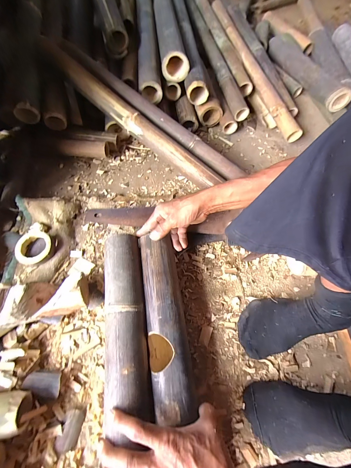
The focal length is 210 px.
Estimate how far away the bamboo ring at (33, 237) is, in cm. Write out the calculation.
Endpoints: (34, 223), (33, 265)
Actual size ≈ 9.6 cm
Apparent size = √((34 - 33)² + (265 - 223)²) = 42 px
Distance from the camera = focal length · actual size / apparent size = 210 · 9.6 / 42 = 48.0 cm
